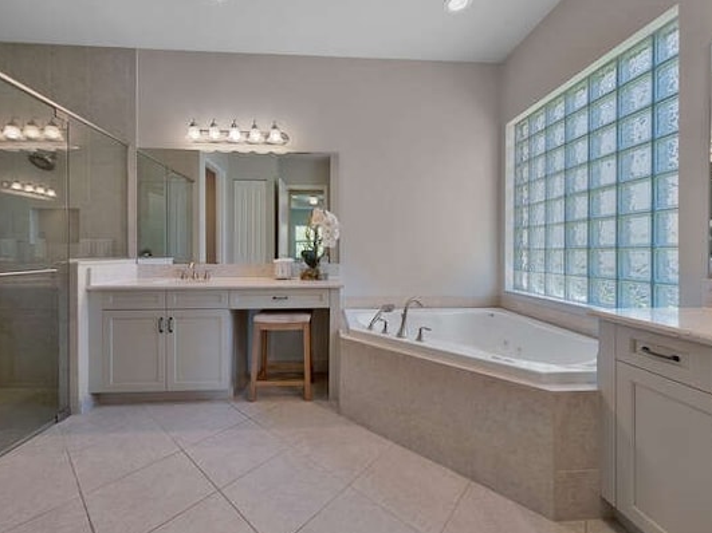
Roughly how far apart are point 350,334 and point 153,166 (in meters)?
2.12

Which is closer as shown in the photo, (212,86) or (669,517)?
(669,517)

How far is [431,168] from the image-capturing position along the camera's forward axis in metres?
3.07

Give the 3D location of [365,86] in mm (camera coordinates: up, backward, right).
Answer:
(1508, -2980, 69)

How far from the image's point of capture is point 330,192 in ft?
9.82

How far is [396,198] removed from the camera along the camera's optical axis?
3.06 meters

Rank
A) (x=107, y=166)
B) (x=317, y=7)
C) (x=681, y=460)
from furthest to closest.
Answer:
(x=107, y=166) > (x=317, y=7) > (x=681, y=460)

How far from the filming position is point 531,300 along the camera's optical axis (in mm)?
2717

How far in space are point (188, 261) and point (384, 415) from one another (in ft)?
6.41

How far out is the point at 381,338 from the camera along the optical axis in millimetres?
2142

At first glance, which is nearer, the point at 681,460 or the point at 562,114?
the point at 681,460

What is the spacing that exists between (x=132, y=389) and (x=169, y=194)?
4.96 ft

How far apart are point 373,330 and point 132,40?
2843 mm

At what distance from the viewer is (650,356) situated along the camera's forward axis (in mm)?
1242

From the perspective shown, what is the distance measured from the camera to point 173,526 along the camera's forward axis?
134cm

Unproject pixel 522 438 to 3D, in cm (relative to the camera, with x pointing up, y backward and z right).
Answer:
(-70, -152, 67)

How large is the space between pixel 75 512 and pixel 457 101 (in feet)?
11.6

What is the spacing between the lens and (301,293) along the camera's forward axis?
98.0 inches

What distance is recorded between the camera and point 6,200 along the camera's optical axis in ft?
7.62

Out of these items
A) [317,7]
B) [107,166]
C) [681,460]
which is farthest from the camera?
[107,166]

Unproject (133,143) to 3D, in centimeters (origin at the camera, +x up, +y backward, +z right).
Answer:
(99, -278, -181)

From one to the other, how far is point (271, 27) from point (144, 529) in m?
2.97

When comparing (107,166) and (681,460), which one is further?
(107,166)
